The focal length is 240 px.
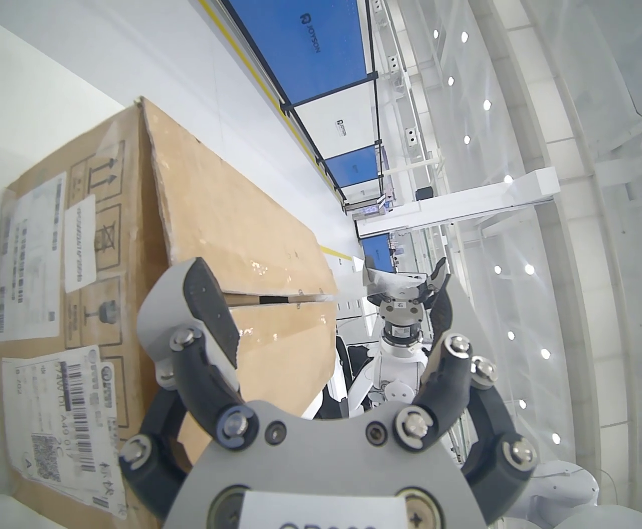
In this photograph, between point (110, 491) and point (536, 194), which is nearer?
point (110, 491)

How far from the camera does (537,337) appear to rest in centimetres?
494.7

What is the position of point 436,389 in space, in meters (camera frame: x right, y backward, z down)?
(0.032, -0.068, 0.036)

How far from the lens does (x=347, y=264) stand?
4881 millimetres

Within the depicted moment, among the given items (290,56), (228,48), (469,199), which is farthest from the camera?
(469,199)

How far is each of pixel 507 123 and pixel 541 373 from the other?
5.349 meters

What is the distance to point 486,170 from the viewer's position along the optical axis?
206.85 inches

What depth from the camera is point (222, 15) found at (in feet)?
5.545

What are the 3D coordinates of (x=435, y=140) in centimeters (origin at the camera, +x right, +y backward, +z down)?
(264.7, -570.5, -303.5)

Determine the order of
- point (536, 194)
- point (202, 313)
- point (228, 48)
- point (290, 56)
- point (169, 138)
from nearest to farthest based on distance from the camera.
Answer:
point (202, 313), point (169, 138), point (228, 48), point (290, 56), point (536, 194)

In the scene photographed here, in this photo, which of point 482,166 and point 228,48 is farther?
point 482,166

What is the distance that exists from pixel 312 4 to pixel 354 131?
1676 millimetres

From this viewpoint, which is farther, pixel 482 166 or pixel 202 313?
pixel 482 166

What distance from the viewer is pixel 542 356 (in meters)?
4.886

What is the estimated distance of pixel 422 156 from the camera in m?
5.648

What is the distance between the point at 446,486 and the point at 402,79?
6.799 metres

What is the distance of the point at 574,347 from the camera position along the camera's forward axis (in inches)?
166.47

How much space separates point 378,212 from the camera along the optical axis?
19.115ft

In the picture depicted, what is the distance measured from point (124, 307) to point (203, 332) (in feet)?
0.195

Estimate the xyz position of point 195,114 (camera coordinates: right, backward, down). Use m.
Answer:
(-0.744, -1.314, -0.853)

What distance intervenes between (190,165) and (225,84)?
6.696ft

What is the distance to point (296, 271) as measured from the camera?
0.275 m

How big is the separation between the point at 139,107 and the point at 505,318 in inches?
283.83
